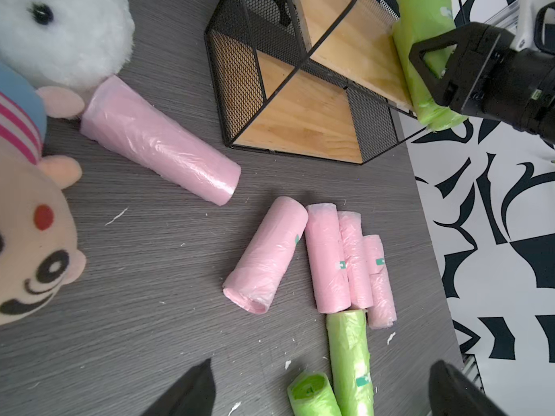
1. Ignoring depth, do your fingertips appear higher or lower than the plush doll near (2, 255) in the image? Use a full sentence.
The fingertips are lower in the image.
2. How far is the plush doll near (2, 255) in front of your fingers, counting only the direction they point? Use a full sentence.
The along-axis distance from the fingertips to the plush doll near (2, 255) works out to 5.6 cm.
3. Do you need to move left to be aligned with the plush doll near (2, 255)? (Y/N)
Y
